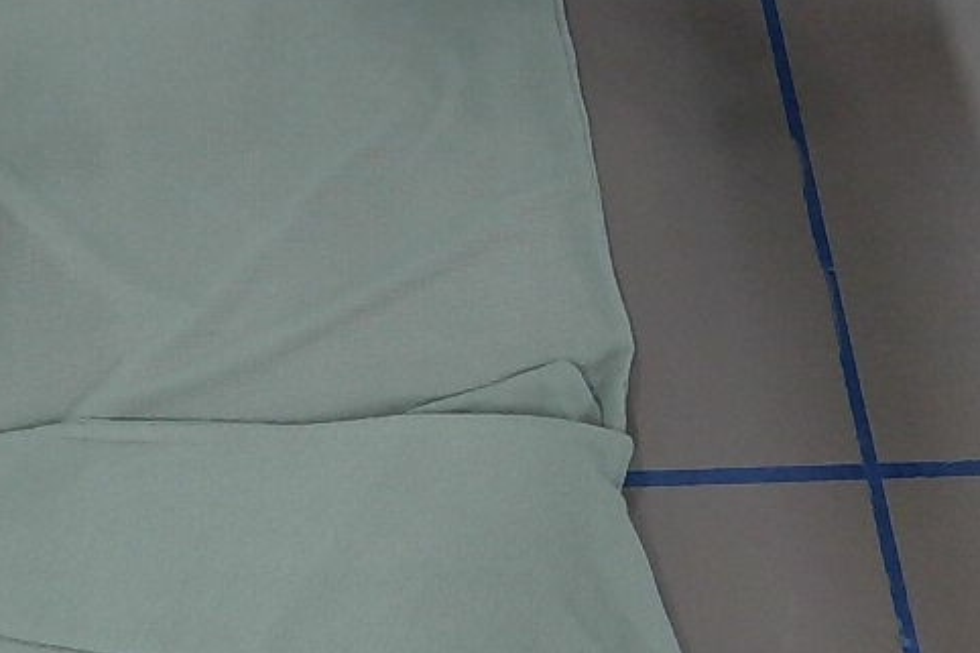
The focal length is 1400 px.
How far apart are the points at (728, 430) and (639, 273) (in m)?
0.12
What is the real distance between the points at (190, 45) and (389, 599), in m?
0.40
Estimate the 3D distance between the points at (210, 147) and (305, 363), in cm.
16.4
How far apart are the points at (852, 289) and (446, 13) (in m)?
0.33
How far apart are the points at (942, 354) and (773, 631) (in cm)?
22.0
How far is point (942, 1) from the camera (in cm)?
101.3
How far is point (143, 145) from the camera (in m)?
0.93
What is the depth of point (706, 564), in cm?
83.0
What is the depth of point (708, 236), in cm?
92.1
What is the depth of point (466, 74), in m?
0.96
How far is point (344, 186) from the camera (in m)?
0.92
